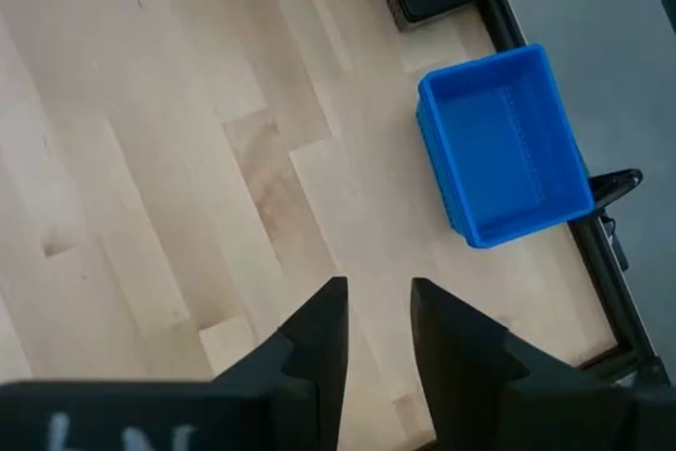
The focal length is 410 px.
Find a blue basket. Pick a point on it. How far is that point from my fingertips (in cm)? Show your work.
Where the fingertips would meet: at (378, 295), depth ~ 10.9 cm
Blue basket: at (503, 152), depth ~ 39.7 cm
Forward = object depth - fingertip depth = 39.7 - 10.9 = 28.8 cm
Right of the fingertips ~ 15.2 cm
Down from the fingertips ~ -9.2 cm
Distance = sqrt(forward**2 + right**2 + down**2) = sqrt(28.8**2 + 15.2**2 + (-9.2)**2) = 33.8 cm
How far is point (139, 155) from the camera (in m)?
0.369
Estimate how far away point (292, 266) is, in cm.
38.3
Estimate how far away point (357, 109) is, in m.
0.397
